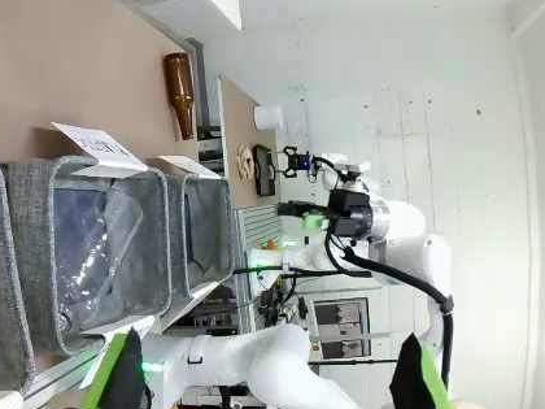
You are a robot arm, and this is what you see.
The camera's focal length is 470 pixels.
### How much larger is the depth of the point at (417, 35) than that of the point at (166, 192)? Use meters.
2.55

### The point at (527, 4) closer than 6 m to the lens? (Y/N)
Y

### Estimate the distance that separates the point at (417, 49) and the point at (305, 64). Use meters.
0.87

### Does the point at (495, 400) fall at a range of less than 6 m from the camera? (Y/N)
Y

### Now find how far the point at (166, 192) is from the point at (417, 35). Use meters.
3.13

